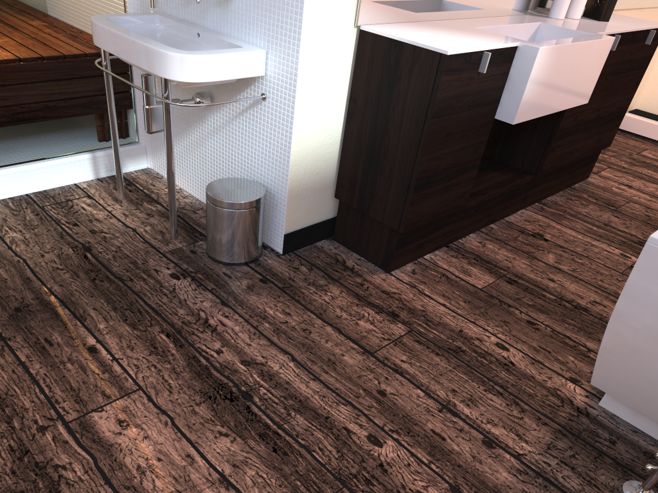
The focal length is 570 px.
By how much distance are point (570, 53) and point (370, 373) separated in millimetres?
1395

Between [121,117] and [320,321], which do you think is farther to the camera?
[121,117]

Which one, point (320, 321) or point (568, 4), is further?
point (568, 4)

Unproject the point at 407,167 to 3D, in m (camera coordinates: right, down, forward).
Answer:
(0.27, -0.35, 1.97)

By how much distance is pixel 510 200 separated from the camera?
2.71 m

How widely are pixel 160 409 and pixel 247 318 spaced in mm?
462

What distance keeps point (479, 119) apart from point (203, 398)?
4.43 ft

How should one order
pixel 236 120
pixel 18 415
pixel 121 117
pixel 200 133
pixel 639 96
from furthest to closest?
pixel 639 96 > pixel 121 117 > pixel 200 133 > pixel 236 120 > pixel 18 415

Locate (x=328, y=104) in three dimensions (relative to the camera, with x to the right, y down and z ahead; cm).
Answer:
(0, -58, 201)

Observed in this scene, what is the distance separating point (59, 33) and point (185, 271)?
1.10 m

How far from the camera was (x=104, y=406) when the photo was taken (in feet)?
5.07

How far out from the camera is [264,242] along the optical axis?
2340mm

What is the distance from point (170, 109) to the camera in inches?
74.8

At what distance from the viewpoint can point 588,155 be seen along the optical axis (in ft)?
10.3

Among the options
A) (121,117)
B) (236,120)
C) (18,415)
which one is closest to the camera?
(18,415)

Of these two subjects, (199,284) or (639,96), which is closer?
(199,284)

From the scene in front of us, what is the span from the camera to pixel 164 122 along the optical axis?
75.8 inches

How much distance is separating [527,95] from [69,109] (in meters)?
1.87

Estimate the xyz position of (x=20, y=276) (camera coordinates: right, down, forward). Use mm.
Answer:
(-1072, 25, 1976)

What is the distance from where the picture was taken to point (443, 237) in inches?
95.0

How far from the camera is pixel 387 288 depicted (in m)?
2.16

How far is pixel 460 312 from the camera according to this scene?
208 cm

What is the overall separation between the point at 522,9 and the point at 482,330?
151cm
